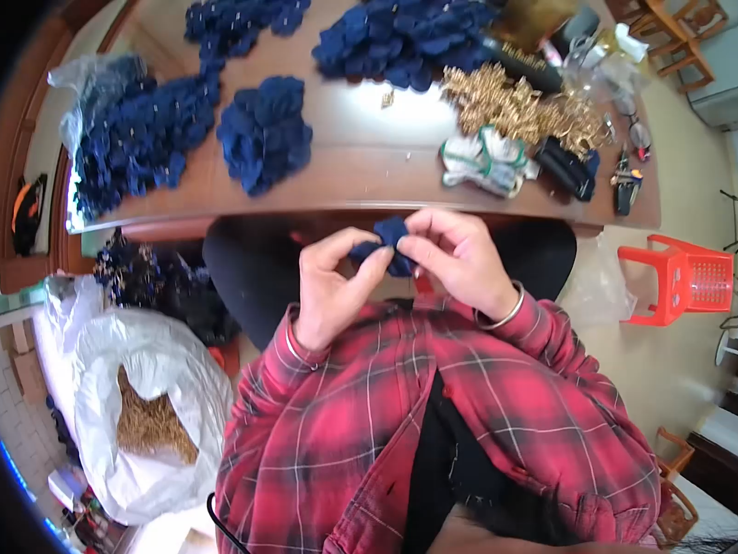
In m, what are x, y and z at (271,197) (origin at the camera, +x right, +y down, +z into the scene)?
(-0.130, -0.102, 0.350)

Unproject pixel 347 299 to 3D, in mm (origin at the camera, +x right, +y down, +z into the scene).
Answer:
(-19, 20, 252)

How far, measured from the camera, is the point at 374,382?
222 mm

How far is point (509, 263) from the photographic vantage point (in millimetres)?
405

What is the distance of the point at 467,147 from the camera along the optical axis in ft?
1.026

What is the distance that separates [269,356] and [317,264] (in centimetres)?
13.7

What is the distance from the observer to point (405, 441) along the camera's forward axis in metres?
0.158

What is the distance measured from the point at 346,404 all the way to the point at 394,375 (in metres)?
0.047

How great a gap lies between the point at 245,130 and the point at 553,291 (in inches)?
20.91

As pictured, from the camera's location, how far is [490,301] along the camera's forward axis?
239 millimetres

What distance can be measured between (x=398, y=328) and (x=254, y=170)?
0.252m

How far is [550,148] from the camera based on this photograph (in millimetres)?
317

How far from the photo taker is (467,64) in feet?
0.913

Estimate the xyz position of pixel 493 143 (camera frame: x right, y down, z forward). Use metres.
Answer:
(0.149, -0.164, 0.296)

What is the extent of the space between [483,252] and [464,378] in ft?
0.354

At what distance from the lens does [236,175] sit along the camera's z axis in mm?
312

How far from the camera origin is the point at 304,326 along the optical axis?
26.9 centimetres
